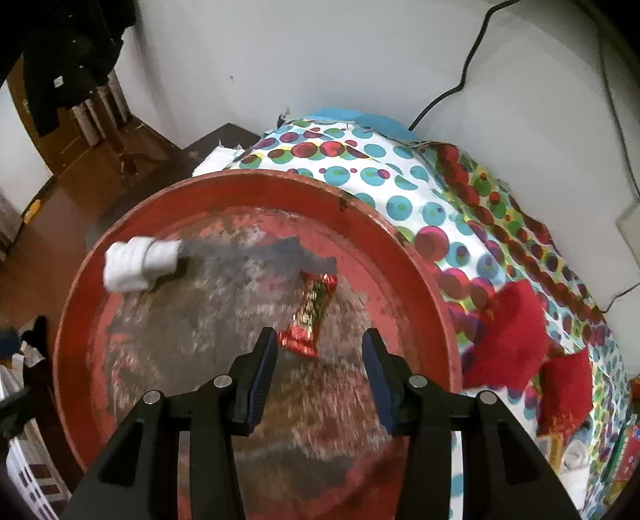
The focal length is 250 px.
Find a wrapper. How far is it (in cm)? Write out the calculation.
Location: (311, 311)
Edge pixels: (296, 352), (317, 275)
Apparent span = sqrt((317 - 296)**2 + (352 - 275)**2) = 80 px
True span ~ 5.7 cm
Depth = focal length * true span / apparent span = 250 * 5.7 / 80 = 17.8 cm
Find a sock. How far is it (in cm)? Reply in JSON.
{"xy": [138, 262], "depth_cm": 15.3}
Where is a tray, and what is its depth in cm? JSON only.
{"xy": [420, 271], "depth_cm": 15.8}
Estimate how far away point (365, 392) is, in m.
0.16
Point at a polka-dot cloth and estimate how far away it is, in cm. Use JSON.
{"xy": [440, 199], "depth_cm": 21.2}
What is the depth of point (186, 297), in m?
0.18
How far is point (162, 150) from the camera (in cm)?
111.3
